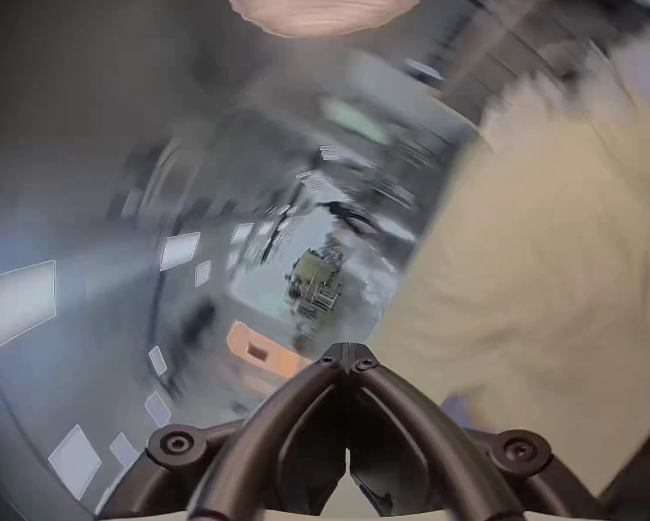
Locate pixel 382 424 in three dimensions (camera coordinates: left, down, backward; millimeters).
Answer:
(-17, 54, -69)

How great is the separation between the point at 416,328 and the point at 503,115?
78.9cm

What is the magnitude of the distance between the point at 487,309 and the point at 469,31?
98.5 centimetres

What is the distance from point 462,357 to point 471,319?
0.097 m

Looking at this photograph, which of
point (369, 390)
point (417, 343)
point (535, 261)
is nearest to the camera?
point (369, 390)

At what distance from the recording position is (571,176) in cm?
28.7

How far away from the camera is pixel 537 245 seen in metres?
0.364

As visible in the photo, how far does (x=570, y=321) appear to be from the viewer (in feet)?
0.815

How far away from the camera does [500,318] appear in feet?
1.397

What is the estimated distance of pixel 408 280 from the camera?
1.091 metres

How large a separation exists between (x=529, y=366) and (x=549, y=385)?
5.9 centimetres

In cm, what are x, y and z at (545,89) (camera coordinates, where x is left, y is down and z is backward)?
(-54.7, -42.5, -35.2)

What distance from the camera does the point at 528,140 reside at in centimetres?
42.7

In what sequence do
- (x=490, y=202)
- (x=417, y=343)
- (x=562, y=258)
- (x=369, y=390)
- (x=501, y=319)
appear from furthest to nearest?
(x=417, y=343) > (x=490, y=202) > (x=501, y=319) > (x=562, y=258) > (x=369, y=390)

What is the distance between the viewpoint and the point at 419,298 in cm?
89.8

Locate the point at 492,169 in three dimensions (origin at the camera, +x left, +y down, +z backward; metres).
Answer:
(-0.484, -0.262, -0.583)

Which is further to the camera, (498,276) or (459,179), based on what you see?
(459,179)

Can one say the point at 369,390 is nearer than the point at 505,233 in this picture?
Yes

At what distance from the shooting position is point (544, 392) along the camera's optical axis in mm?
255

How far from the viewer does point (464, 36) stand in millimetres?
593

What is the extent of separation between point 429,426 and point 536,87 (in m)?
0.805

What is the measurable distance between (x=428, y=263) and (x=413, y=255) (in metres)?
0.199
